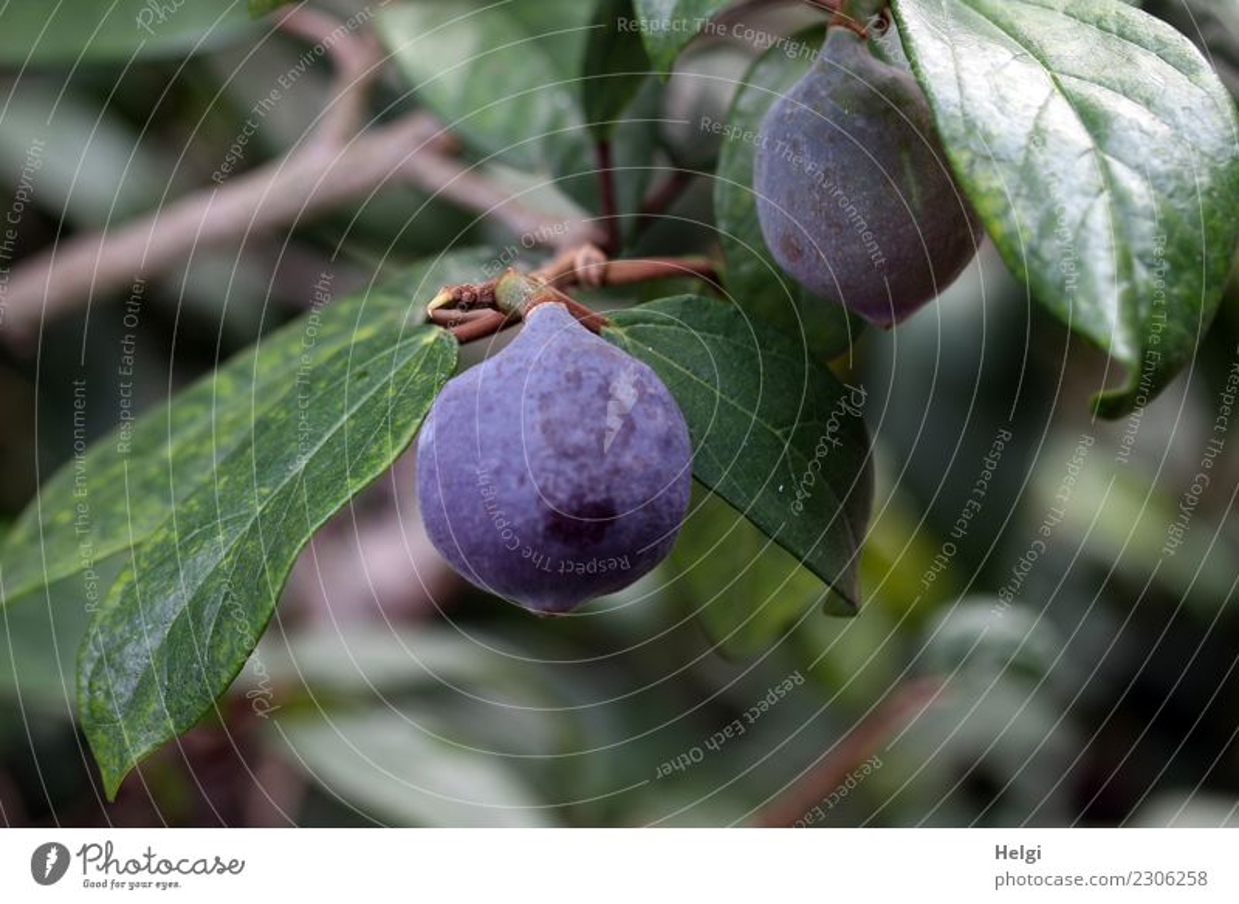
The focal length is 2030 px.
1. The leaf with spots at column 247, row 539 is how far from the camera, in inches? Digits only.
12.6
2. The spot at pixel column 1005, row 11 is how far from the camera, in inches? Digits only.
12.4
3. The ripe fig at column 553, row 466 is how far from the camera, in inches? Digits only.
11.4
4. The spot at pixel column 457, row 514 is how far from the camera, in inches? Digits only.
11.6
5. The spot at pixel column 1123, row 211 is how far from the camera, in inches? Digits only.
11.3
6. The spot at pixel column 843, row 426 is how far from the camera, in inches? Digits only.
13.5
